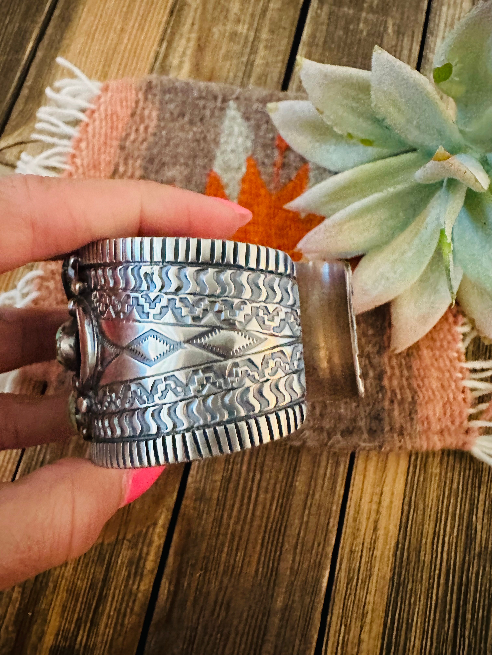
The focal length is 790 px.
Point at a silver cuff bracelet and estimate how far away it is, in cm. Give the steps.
Position in the image: (183, 347)
Edges: (57, 339), (301, 357)
Size in the image = √((301 − 57)² + (357 − 339)²) = 245 px
Actual size ≈ 5.1 cm
Distance from the camera = focal length × actual size / size in the image = 790 × 5.1 / 245 = 16.4 cm
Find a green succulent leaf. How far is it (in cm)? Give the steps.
Position in the image: (357, 185)
Edges: (288, 208), (426, 158)
Size in the image = √((426 − 288)² + (208 − 158)²) = 147 px
Actual size ≈ 3.7 cm
Distance from the camera = focal length × actual size / size in the image = 790 × 3.7 / 147 = 19.9 cm
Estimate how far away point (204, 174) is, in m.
0.244
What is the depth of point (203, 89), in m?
0.248
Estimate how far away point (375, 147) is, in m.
0.201
